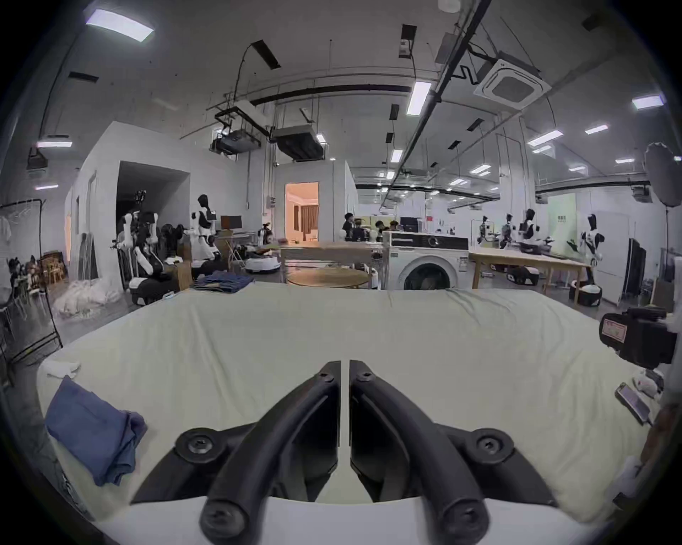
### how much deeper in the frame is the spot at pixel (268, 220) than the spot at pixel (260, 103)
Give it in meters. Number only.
3.0

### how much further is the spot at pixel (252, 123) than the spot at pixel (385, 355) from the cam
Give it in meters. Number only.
3.4

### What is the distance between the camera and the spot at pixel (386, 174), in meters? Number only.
7.9

